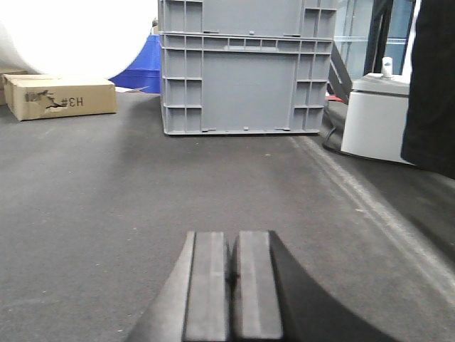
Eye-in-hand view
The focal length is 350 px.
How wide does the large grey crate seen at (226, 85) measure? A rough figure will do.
22 cm
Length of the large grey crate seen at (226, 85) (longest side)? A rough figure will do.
38 cm
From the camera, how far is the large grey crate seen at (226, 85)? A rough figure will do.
81 cm
